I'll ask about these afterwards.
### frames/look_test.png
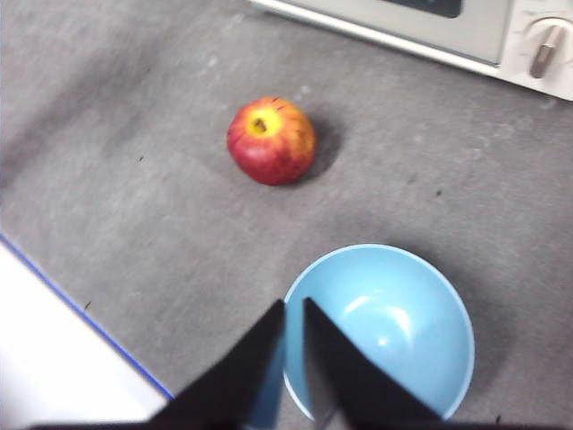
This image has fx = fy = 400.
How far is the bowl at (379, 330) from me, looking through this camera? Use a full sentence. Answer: The camera sees the bowl at (379, 330) at a depth of 0.301 meters.
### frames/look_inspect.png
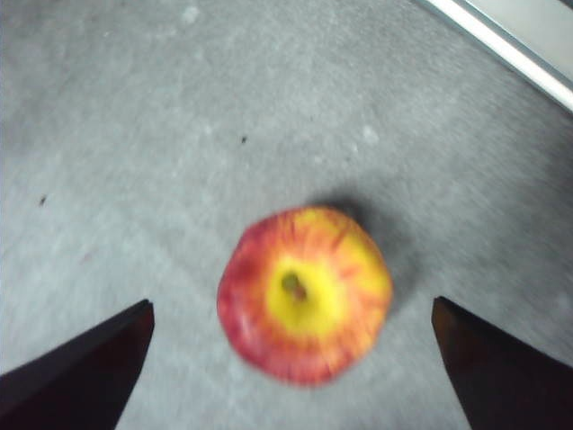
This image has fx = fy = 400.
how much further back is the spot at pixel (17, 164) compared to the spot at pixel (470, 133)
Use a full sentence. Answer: The extra depth of the spot at pixel (17, 164) over the spot at pixel (470, 133) is 0.034 meters.
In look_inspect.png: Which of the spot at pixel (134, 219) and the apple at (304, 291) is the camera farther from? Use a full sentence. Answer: Between the spot at pixel (134, 219) and the apple at (304, 291), the object deeper in the scene is the spot at pixel (134, 219).
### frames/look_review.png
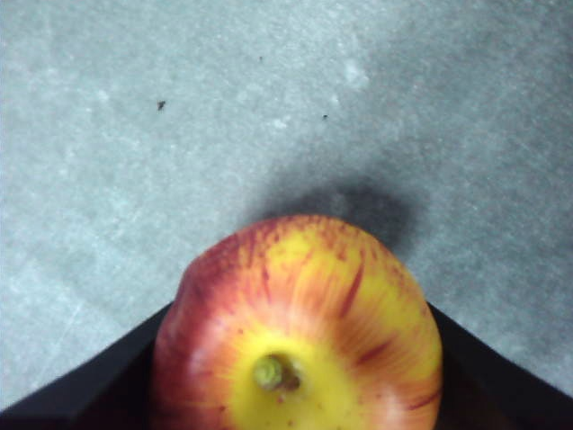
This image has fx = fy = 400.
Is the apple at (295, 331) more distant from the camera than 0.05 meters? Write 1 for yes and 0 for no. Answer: 1
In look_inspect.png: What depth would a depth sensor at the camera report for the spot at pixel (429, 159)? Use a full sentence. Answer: Looking through the camera, the spot at pixel (429, 159) is about 0.210 meters away.
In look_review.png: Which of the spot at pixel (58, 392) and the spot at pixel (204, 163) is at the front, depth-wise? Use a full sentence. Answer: Comparing the spot at pixel (58, 392) and the spot at pixel (204, 163), the smaller distance from the camera belongs to the spot at pixel (58, 392).
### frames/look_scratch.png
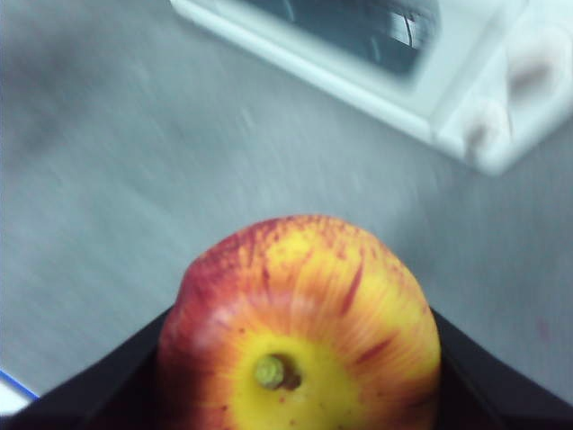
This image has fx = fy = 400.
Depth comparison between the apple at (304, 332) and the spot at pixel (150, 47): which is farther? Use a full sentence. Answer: As for the apple at (304, 332) and the spot at pixel (150, 47), the farther away is the spot at pixel (150, 47).
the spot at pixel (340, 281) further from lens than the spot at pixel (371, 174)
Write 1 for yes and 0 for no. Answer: 0
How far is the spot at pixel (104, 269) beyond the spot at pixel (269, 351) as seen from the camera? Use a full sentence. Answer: Taking the spot at pixel (269, 351) as the reference, the spot at pixel (104, 269) is farther away by 0.285 meters.
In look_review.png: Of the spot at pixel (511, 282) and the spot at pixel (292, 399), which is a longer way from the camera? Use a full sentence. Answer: Comparing the spot at pixel (292, 399) and the spot at pixel (511, 282), the more distant object is the spot at pixel (511, 282).
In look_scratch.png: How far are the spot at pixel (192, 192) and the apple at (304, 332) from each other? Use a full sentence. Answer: The distance separating the spot at pixel (192, 192) and the apple at (304, 332) is roughly 0.324 meters.
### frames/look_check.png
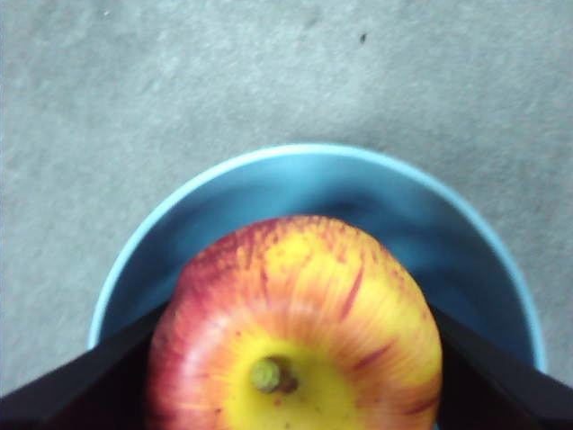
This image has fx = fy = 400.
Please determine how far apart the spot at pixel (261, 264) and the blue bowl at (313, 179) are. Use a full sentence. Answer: A string stretched from the spot at pixel (261, 264) to the blue bowl at (313, 179) would measure 0.057 meters.
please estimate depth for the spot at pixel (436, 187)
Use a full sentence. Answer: As far as I can tell, the spot at pixel (436, 187) is 0.111 meters from the camera.
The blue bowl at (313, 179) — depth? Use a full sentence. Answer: The estimated depth of the blue bowl at (313, 179) from the camera is 0.130 meters.
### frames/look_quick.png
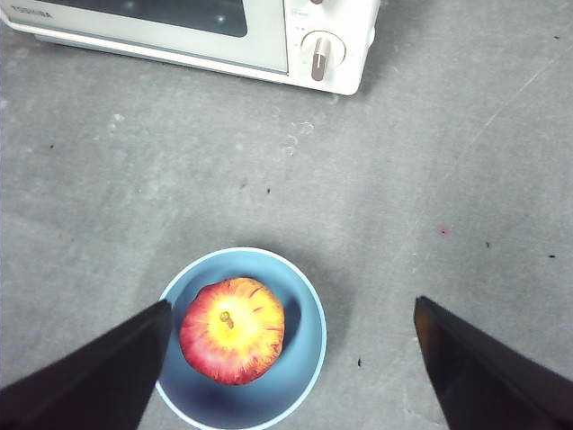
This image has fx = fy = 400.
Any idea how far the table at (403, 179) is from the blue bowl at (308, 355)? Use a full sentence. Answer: distance from the table at (403, 179) to the blue bowl at (308, 355) is roughly 0.183 meters
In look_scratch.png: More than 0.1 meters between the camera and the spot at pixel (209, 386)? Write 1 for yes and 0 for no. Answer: 0
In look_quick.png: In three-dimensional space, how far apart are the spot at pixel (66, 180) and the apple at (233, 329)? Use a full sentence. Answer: The real-world distance between the spot at pixel (66, 180) and the apple at (233, 329) is approximately 0.232 meters.
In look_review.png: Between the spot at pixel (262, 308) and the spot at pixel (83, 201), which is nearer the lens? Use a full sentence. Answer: Depth-wise, of the spot at pixel (83, 201) and the spot at pixel (262, 308), the nearer is the spot at pixel (262, 308).
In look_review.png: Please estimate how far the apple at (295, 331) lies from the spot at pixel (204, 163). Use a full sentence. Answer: The direct distance between the apple at (295, 331) and the spot at pixel (204, 163) works out to 0.083 meters.
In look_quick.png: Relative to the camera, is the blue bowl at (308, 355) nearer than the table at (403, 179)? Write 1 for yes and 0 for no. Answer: 1
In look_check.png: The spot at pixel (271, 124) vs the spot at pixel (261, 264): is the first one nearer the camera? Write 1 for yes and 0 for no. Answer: 0
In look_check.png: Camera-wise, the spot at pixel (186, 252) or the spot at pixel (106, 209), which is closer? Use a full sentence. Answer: Of the spot at pixel (106, 209) and the spot at pixel (186, 252), the one nearer the lens is the spot at pixel (186, 252).
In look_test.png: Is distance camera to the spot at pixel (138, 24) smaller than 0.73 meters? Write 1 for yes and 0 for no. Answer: 1
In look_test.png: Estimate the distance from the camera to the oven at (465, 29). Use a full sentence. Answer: The oven at (465, 29) lies at roughly 0.311 meters from the camera.
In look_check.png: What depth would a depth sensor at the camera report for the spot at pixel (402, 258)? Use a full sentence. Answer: The z-distance from the camera to the spot at pixel (402, 258) is 0.144 meters.
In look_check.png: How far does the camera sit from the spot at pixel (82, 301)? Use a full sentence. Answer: From the lens, the spot at pixel (82, 301) is about 0.168 meters away.
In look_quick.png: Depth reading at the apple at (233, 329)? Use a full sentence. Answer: The distance between the lens and the apple at (233, 329) is 0.268 meters.
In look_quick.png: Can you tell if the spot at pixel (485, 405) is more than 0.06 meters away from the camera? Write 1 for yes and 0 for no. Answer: 1
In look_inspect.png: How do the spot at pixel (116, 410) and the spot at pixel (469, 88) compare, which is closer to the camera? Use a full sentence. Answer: Checking the spot at pixel (116, 410) against the spot at pixel (469, 88), the one with less depth is the spot at pixel (116, 410).
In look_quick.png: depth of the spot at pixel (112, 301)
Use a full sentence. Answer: The spot at pixel (112, 301) has a depth from the camera of 0.341 meters.
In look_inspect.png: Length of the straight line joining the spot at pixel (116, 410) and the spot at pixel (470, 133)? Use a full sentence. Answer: In the real scene, the spot at pixel (116, 410) and the spot at pixel (470, 133) are separated by 0.195 meters, point to point.
